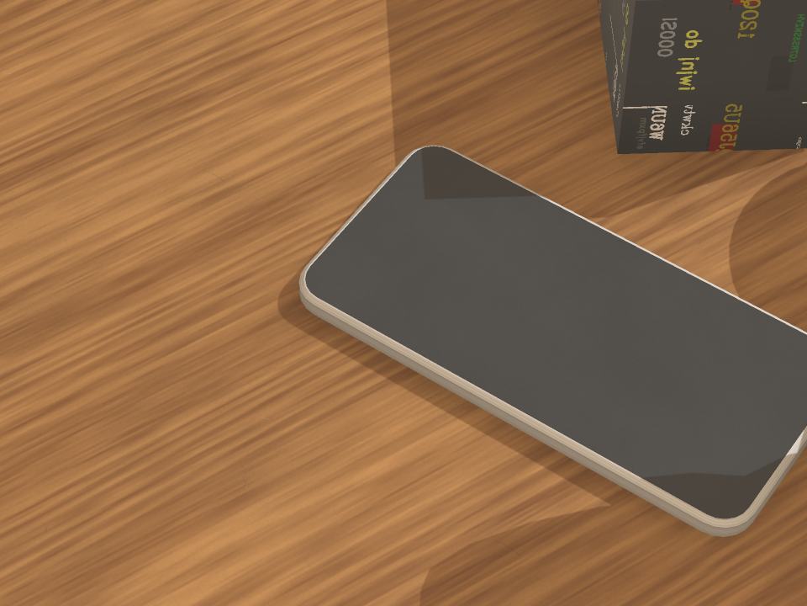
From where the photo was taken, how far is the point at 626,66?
733 millimetres

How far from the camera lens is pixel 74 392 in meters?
0.70

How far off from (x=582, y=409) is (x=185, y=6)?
218 millimetres

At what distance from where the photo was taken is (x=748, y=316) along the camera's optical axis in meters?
0.71

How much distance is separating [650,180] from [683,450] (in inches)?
4.40

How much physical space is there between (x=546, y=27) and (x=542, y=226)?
3.78 inches

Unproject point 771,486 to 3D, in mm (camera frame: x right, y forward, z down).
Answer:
(107, 677, 53)

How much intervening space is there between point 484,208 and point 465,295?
3.6 cm

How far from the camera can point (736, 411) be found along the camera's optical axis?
69.1cm

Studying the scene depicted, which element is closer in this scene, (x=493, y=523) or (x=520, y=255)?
(x=493, y=523)

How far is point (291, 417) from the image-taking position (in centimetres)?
69.9

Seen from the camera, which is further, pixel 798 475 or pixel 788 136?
pixel 788 136

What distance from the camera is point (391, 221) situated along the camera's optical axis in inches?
28.95

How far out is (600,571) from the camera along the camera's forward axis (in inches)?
26.27

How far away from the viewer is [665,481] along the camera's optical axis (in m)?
0.68

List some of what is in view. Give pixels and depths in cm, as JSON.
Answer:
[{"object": "phone", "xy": [571, 337], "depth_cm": 70.8}]

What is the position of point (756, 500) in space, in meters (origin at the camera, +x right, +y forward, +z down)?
(0.102, 0.673, 0.057)
